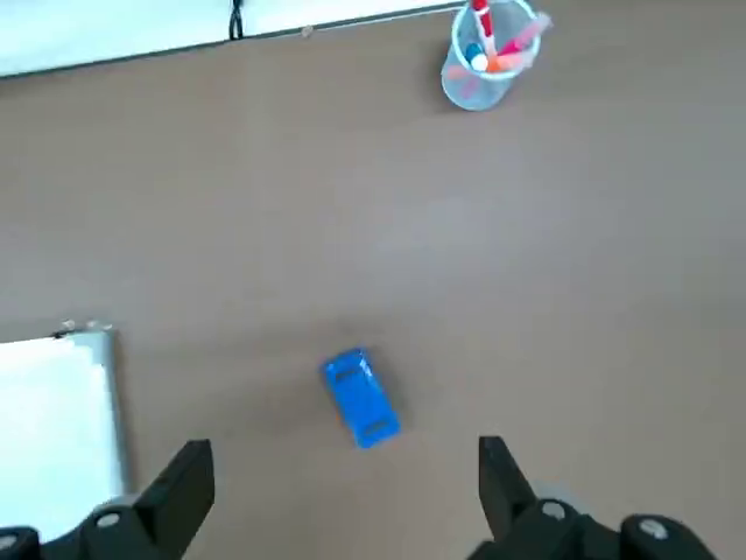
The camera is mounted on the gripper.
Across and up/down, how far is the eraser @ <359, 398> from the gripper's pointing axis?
Move the gripper 1.0 cm left and 12.3 cm down.
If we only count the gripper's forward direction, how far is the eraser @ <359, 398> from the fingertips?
About 35.9 cm, forward only.
